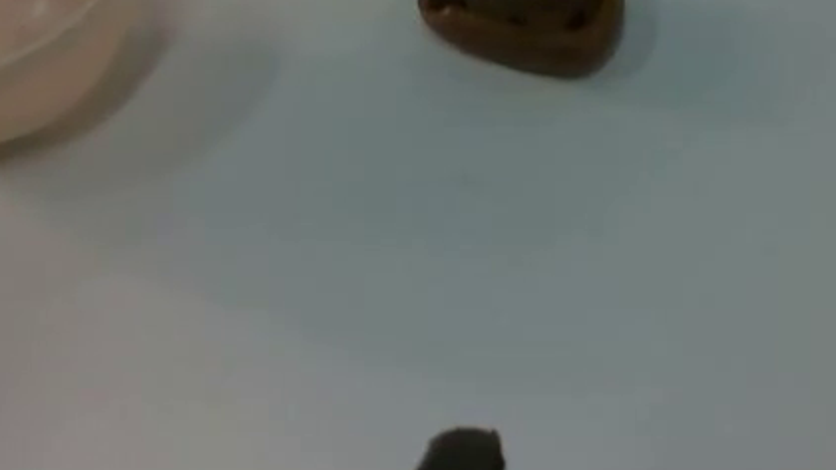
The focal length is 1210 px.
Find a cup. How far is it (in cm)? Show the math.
Location: (526, 2)
Edges: (418, 8), (624, 8)
Span in pixels = 624 − 418 = 206 px
Physical span ≈ 9.4 cm
Distance = focal length × physical span / span in pixels = 1210 × 9.4 / 206 = 55.2 cm
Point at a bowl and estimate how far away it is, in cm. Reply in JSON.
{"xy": [8, 0], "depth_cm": 57.6}
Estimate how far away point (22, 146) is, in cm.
52.9
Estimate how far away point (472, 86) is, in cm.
54.5
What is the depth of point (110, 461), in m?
0.43
